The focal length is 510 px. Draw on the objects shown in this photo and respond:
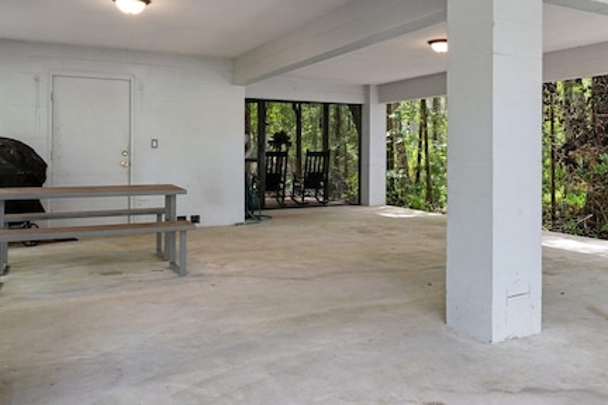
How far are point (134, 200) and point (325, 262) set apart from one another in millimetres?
3398

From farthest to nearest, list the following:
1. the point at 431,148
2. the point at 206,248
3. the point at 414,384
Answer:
1. the point at 431,148
2. the point at 206,248
3. the point at 414,384

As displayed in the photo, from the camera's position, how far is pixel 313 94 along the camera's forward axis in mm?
9598

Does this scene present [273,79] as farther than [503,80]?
Yes

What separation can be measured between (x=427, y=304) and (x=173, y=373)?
5.94 feet

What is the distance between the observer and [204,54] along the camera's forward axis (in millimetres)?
7348

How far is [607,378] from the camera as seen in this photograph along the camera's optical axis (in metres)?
2.34

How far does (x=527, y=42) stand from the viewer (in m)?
2.81

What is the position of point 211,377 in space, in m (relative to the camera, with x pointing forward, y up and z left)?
(2.53, -0.83, 0.43)

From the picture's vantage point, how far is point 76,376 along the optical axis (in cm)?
259

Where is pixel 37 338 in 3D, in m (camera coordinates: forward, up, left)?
(3.14, -0.77, 1.52)

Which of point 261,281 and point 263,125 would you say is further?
point 263,125

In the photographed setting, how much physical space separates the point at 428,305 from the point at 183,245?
7.26ft

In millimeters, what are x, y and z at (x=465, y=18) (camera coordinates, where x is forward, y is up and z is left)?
(2896, 1106, -970)

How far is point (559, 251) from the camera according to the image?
18.2 ft

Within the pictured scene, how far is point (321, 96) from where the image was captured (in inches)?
382

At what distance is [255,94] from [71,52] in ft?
10.2

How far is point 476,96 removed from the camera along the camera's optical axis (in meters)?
2.82

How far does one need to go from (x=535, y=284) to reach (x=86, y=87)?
626 cm

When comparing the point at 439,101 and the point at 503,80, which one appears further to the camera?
the point at 439,101

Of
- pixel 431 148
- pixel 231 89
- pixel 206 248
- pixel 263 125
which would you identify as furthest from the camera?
pixel 431 148

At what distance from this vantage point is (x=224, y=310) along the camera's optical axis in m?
3.60

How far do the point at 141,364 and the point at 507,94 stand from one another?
7.99 ft
